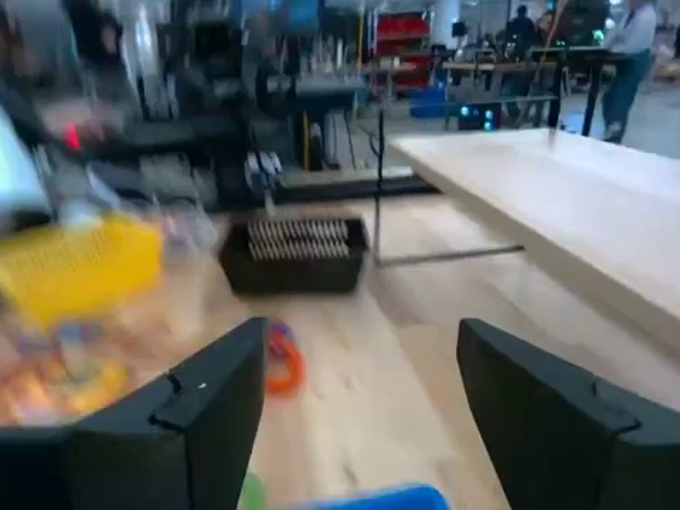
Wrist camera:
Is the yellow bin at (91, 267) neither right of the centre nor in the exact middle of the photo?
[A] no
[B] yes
B

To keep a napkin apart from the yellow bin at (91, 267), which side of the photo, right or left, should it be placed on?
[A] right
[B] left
A

